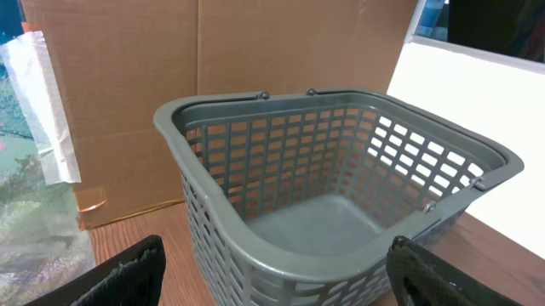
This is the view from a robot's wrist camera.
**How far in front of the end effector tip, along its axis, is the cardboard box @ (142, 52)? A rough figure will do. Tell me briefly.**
The cardboard box @ (142, 52): 358 mm.

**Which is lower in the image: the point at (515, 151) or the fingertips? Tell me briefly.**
The fingertips are lower in the image.

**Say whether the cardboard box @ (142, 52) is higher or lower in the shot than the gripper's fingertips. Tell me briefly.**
The cardboard box @ (142, 52) is higher in the shot.

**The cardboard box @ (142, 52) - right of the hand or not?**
nope

